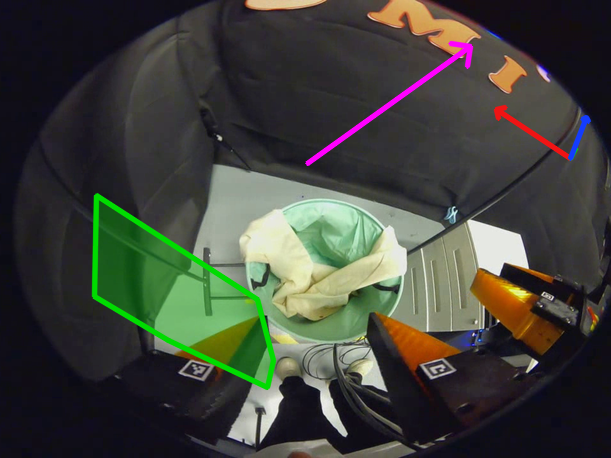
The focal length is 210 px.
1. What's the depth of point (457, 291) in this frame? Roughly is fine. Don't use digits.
Forty-seven centimetres
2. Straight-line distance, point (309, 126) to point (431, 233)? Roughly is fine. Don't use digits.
Ninety-seven centimetres
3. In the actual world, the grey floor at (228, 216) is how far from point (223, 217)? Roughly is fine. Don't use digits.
Three centimetres
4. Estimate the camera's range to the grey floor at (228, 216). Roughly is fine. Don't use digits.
Ninety-six centimetres
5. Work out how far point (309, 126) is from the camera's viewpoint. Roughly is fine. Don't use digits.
Seventy-five centimetres
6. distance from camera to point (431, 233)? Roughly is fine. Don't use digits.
One hundred seven centimetres
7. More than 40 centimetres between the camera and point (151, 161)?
Yes
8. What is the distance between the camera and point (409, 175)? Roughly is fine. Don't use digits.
Eighty-seven centimetres
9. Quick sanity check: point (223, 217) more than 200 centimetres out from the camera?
No
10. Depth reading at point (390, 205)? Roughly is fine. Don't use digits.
One hundred nine centimetres
